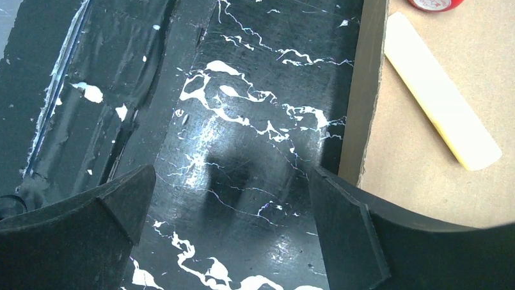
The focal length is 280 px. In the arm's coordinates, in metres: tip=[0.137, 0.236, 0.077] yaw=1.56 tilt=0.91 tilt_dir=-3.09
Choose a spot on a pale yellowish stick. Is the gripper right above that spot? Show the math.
Pale yellowish stick: pixel (455, 120)
Where the gripper would land: (239, 164)
Error right in the image ≈ 0.149 m
Error up in the image ≈ 0.031 m
Image right, in the arm's axes = (cos(yaw), sin(yaw)) = (cos(1.56), sin(1.56)) = (0.011, 1.000)
Image up, in the arm's axes = (-sin(yaw), cos(yaw)) = (-1.000, 0.011)
Move = error right · image right + error up · image up = 0.149 · (0.011, 1.000) + 0.031 · (-1.000, 0.011) = (-0.029, 0.149) m
New position = tip + move = (0.137, 0.236) + (-0.029, 0.149) = (0.108, 0.385) m
Length of the move = √((-0.029)² + 0.149²) = 0.152 m
Lined up (within 0.02 m)? 0.152 ≥ 0.02, so no
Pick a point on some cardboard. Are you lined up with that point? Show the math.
Cardboard: pixel (398, 163)
Where the gripper would land: (239, 164)
Error right in the image ≈ 0.117 m
Error up in the image ≈ 0.001 m
Image right, in the arm's axes = (cos(yaw), sin(yaw)) = (cos(1.56), sin(1.56)) = (0.011, 1.000)
Image up, in the arm's axes = (-sin(yaw), cos(yaw)) = (-1.000, 0.011)
Move = error right · image right + error up · image up = 0.117 · (0.011, 1.000) + 0.001 · (-1.000, 0.011) = (0.000, 0.117) m
New position = tip + move = (0.137, 0.236) + (0.000, 0.117) = (0.137, 0.353) m
Length of the move = √(0.000² + 0.117²) = 0.117 m
Lined up (within 0.02 m)? 0.117 ≥ 0.02, so no
